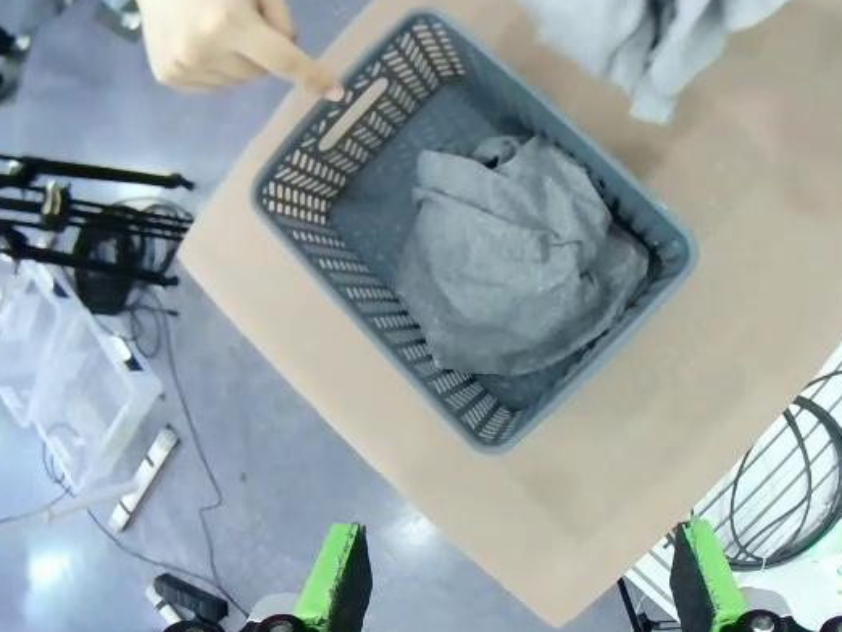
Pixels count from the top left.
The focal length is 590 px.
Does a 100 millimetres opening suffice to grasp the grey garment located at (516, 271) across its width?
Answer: nope
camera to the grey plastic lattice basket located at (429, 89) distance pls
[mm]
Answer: 524 millimetres
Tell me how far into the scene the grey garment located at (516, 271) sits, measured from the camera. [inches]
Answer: 18.0 inches
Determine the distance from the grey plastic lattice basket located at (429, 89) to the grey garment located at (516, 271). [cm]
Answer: 21.4 centimetres
